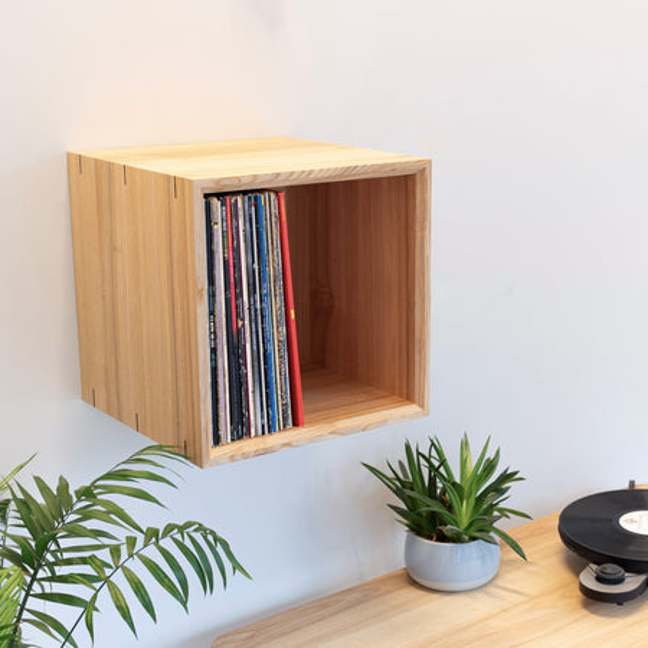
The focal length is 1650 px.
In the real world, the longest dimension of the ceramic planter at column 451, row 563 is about 0.15 m.
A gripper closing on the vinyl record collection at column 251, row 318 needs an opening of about 0.11 m.
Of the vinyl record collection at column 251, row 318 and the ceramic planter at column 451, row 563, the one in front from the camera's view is the vinyl record collection.
